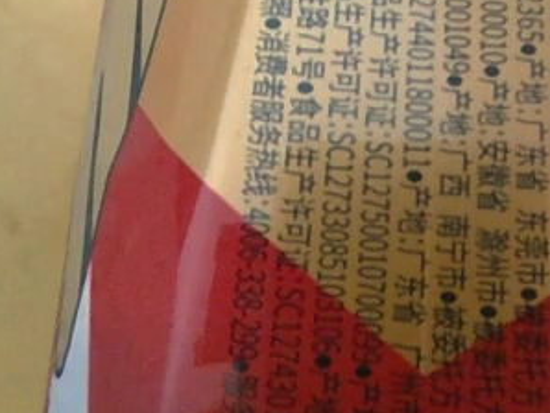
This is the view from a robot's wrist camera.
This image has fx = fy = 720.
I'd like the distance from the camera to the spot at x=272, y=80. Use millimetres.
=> 62 millimetres
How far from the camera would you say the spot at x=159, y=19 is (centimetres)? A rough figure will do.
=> 7 centimetres
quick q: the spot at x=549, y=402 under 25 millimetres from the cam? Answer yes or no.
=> no
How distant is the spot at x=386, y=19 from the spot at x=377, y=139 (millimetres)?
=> 11 millimetres
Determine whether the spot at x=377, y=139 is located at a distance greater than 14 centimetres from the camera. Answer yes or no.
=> no
